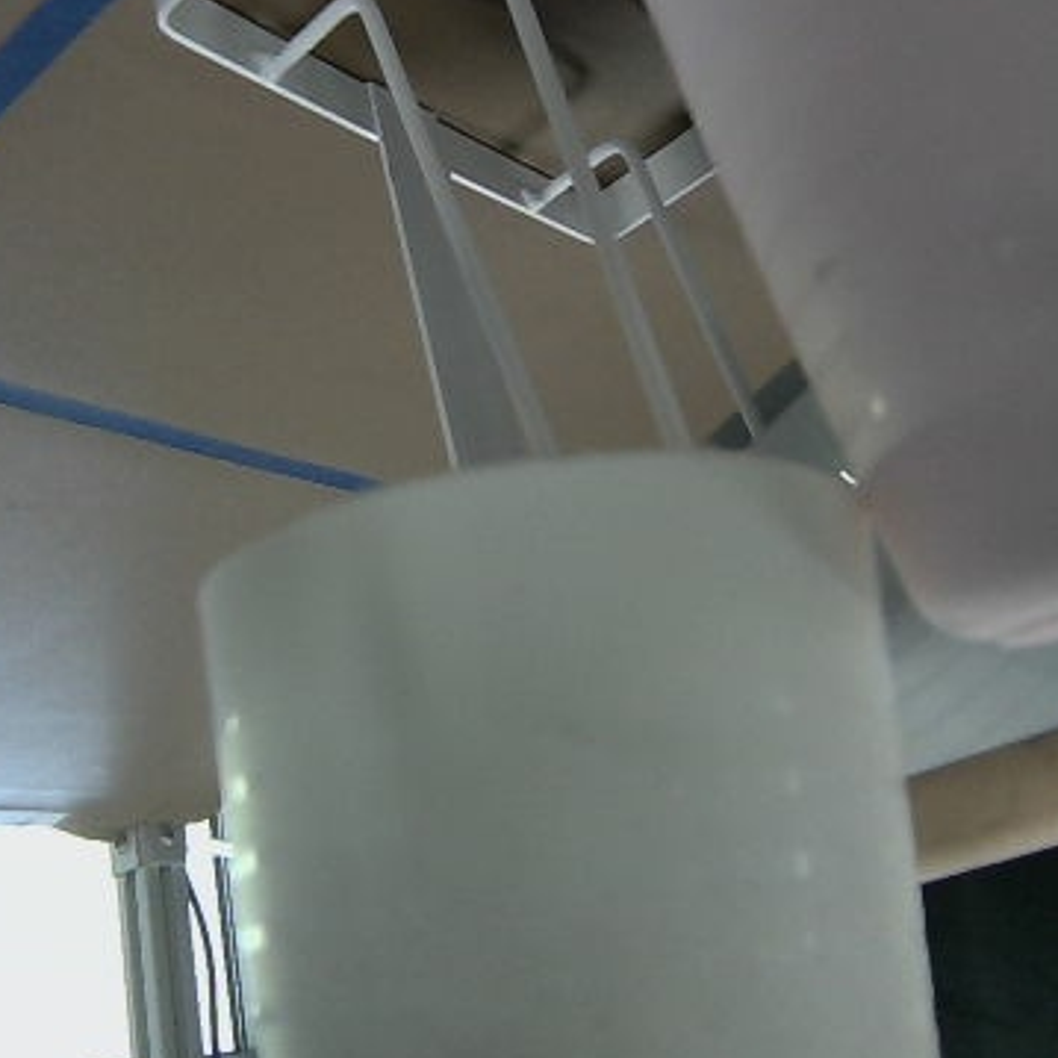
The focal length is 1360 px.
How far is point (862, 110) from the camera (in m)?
0.12
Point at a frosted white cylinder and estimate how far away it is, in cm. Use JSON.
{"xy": [567, 808], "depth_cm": 9.8}
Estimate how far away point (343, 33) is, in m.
0.27
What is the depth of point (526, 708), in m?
0.10
